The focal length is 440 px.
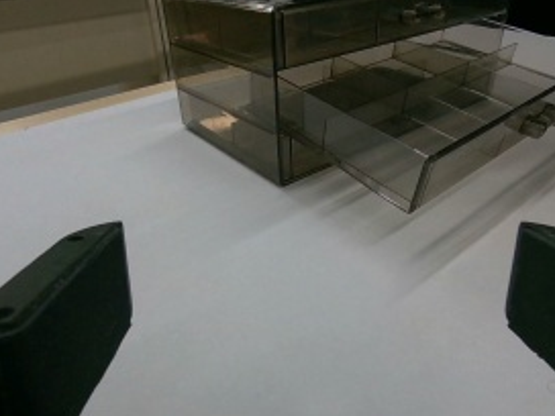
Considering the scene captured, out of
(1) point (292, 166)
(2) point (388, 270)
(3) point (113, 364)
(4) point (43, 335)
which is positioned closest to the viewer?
(4) point (43, 335)

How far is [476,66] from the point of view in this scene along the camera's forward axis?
0.350 metres

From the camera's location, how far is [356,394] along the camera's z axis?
0.511 feet

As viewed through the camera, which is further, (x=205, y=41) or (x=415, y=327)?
(x=205, y=41)

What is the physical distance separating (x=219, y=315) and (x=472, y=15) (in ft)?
0.937

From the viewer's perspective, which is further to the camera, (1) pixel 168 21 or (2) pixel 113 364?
(1) pixel 168 21

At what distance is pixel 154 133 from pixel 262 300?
21.5cm

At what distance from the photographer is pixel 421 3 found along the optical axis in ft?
0.942

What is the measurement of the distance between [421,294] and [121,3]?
1.565 m

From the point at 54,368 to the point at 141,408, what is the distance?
10.1 cm

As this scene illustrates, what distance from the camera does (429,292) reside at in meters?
0.196

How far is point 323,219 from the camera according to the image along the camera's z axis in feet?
0.819

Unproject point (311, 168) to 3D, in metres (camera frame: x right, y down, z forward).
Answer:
(0.022, -0.026, 0.287)

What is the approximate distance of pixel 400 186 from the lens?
207 mm

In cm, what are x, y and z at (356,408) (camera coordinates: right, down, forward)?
(2.7, 6.9, 15.1)

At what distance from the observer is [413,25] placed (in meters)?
0.290

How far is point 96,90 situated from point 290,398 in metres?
1.570

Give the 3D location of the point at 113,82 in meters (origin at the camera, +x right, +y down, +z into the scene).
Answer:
(-0.569, -0.435, 1.538)

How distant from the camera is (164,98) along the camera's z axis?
1.429 ft

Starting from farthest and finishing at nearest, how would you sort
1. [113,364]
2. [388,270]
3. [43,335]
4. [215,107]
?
[215,107], [388,270], [113,364], [43,335]

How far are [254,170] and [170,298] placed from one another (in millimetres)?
120

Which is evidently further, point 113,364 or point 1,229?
point 1,229

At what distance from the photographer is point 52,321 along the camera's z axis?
0.066m
